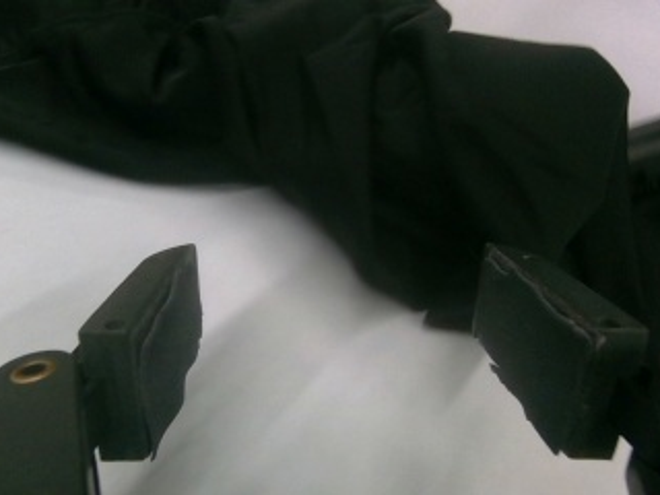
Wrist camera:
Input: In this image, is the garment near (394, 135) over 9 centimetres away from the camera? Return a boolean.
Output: True
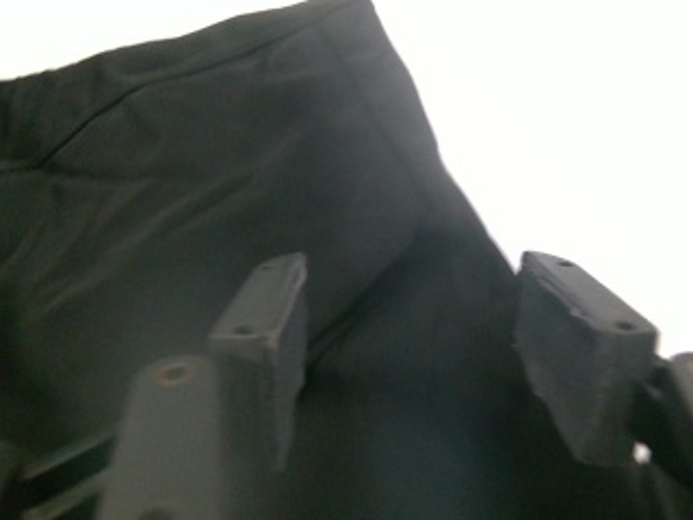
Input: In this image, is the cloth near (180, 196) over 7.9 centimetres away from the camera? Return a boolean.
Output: True
